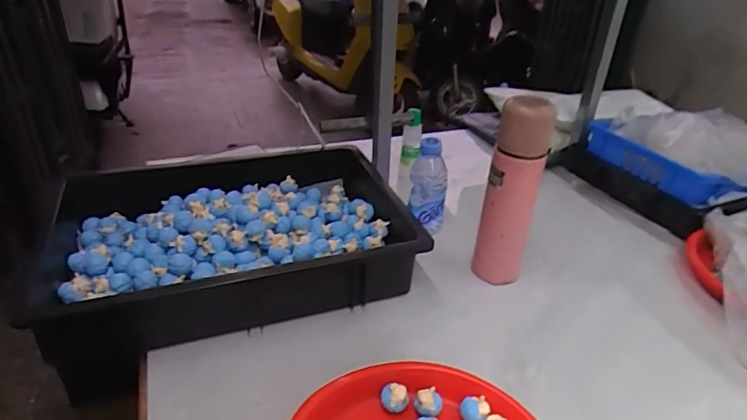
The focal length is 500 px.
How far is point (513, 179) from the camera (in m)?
0.621
